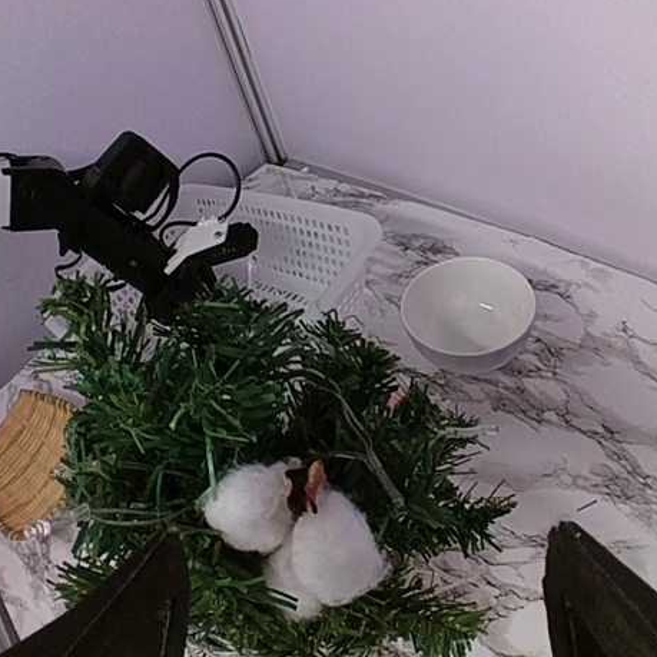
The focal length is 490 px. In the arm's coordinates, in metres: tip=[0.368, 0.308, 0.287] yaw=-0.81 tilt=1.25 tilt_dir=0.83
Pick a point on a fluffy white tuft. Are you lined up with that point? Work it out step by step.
Fluffy white tuft: at (281, 577)
Going straight down, the gripper lands at: (426, 631)
Error right in the picture ~ -0.035 m
Error up in the picture ~ 0.007 m
Picture right, in the arm's axes = (cos(yaw), sin(yaw)) = (cos(-0.81), sin(-0.81)) = (0.689, -0.724)
Picture up, in the arm's axes = (-sin(yaw), cos(yaw)) = (0.724, 0.689)
Move = error right * picture right + error up * picture up = -0.035 * (0.689, -0.724) + 0.007 * (0.724, 0.689) = (-0.019, 0.030) m
Goal = tip + move = (0.368, 0.308) + (-0.019, 0.030) = (0.349, 0.338) m
Distance to move = sqrt((-0.019)**2 + 0.030**2) = 0.036 m
Lined up (within 0.02 m)? 0.036 >= 0.02, so no
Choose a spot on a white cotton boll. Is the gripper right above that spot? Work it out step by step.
White cotton boll: at (338, 560)
Going straight down, the gripper lands at: (426, 631)
Error right in the picture ~ -0.015 m
Error up in the picture ~ 0.010 m
Picture right, in the arm's axes = (cos(yaw), sin(yaw)) = (cos(-0.81), sin(-0.81)) = (0.689, -0.724)
Picture up, in the arm's axes = (-sin(yaw), cos(yaw)) = (0.724, 0.689)
Move = error right * picture right + error up * picture up = -0.015 * (0.689, -0.724) + 0.010 * (0.724, 0.689) = (-0.003, 0.018) m
Goal = tip + move = (0.368, 0.308) + (-0.003, 0.018) = (0.365, 0.326) m
Distance to move = sqrt((-0.003)**2 + 0.018**2) = 0.018 m
Lined up (within 0.02 m)? 0.018 < 0.02, so yes
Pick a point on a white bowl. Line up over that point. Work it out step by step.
White bowl: at (468, 309)
Going straight down, the gripper lands at: (426, 631)
Error right in the picture ~ 0.051 m
Error up in the picture ~ 0.299 m
Picture right, in the arm's axes = (cos(yaw), sin(yaw)) = (cos(-0.81), sin(-0.81)) = (0.689, -0.724)
Picture up, in the arm's axes = (-sin(yaw), cos(yaw)) = (0.724, 0.689)
Move = error right * picture right + error up * picture up = 0.051 * (0.689, -0.724) + 0.299 * (0.724, 0.689) = (0.252, 0.169) m
Goal = tip + move = (0.368, 0.308) + (0.252, 0.169) = (0.620, 0.477) m
Distance to move = sqrt(0.252**2 + 0.169**2) = 0.303 m
Already lined up (within 0.02 m)? 0.303 >= 0.02, so no
